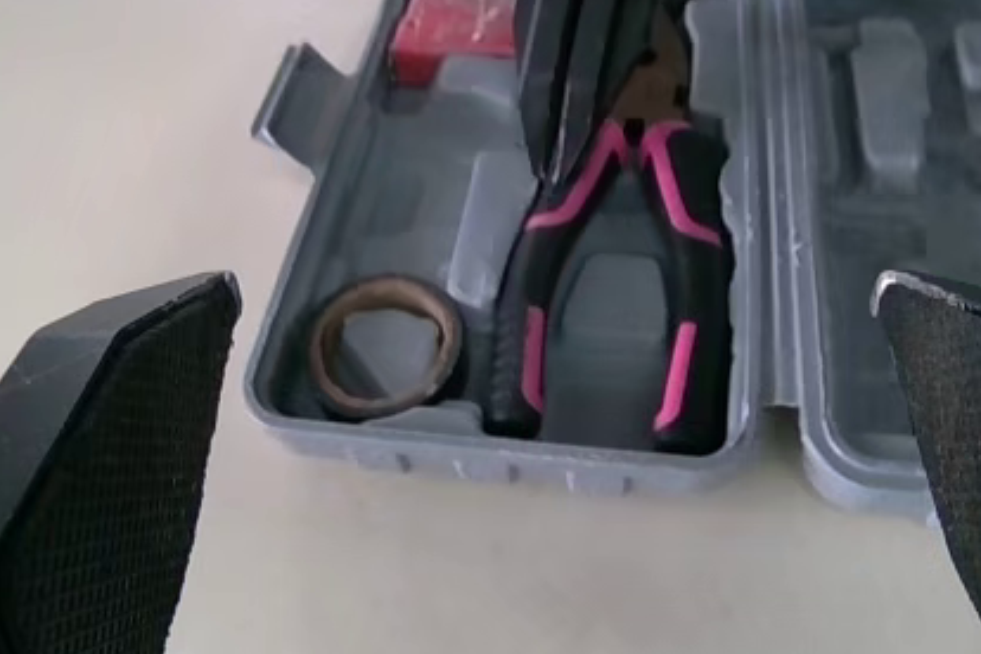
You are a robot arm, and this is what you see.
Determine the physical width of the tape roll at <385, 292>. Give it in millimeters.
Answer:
Approx. 39 millimeters
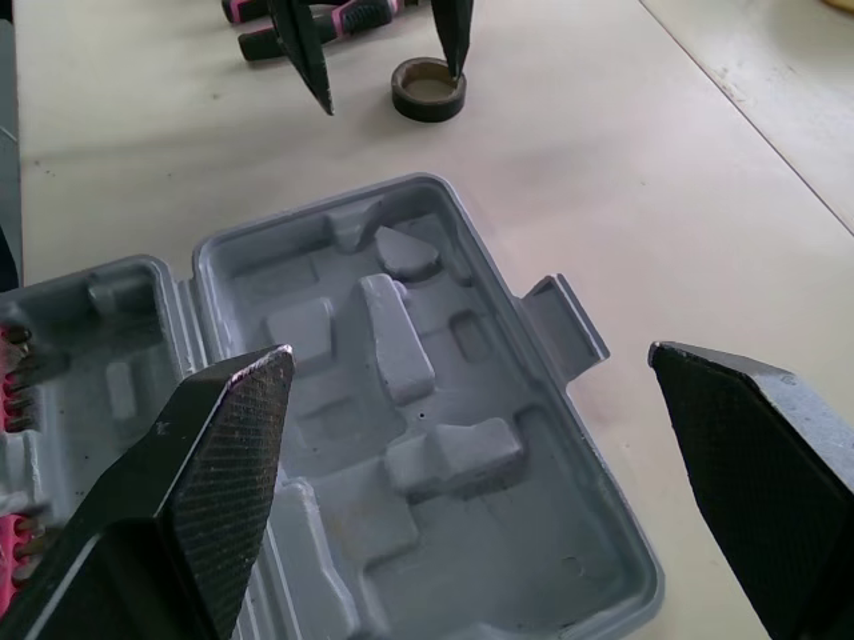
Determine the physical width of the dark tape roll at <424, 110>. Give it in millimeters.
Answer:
Approx. 40 millimeters
